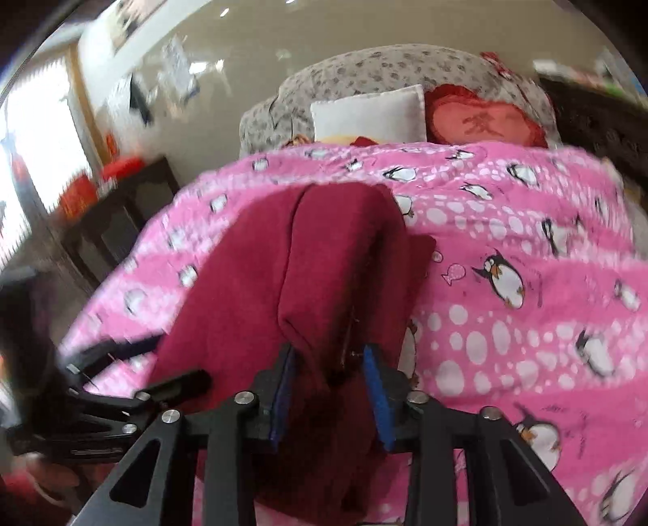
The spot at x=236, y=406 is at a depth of 7.1 cm.
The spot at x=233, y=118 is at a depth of 113.6 cm.
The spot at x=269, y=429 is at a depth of 6.6 cm.
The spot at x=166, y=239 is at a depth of 41.2 cm.
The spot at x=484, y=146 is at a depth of 30.3 cm.
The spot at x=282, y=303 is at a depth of 14.6 cm.
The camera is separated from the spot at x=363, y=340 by 13.0 cm.
